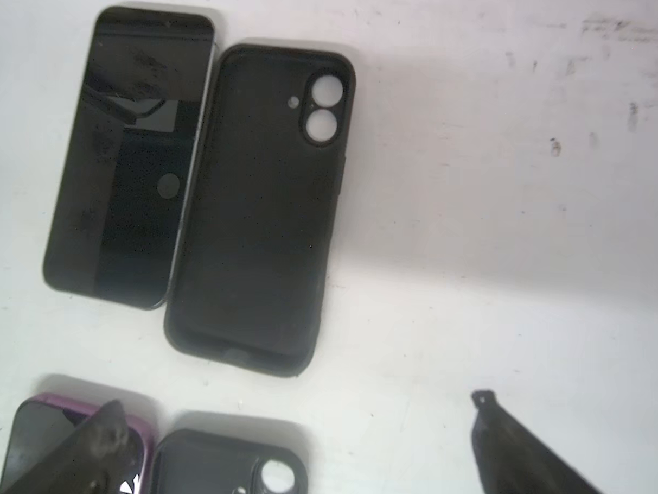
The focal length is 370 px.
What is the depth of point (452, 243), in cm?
18.0
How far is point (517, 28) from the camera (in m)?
0.190
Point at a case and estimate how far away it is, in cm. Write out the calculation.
Position in the image: (208, 492)
Edges: (151, 485), (307, 485)
Size in pixels = 307 − 151 = 156 px
Physical size ≈ 7.4 cm
Distance from the camera = focal length × physical size / size in pixels = 370 × 7.4 / 156 = 17.6 cm
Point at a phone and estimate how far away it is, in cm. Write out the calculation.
Position in the image: (125, 186)
Edges: (101, 298), (162, 11)
Size in pixels = √((162 − 101)² + (298 − 11)²) = 293 px
Physical size ≈ 14.7 cm
Distance from the camera = focal length × physical size / size in pixels = 370 × 14.7 / 293 = 18.6 cm
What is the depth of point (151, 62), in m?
0.198
